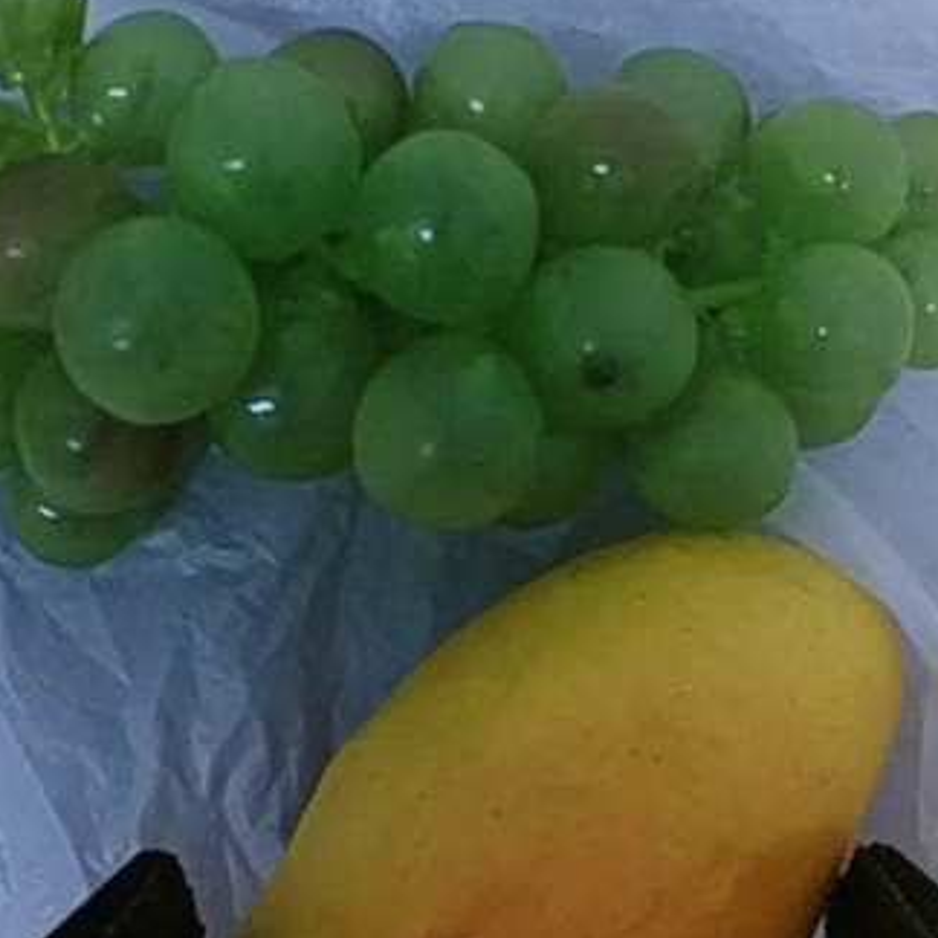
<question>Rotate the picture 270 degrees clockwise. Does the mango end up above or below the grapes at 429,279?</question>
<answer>above</answer>
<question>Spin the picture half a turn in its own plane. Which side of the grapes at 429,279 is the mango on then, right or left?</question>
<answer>left</answer>
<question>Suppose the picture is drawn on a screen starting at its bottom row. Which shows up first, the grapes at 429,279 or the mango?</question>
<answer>the mango</answer>
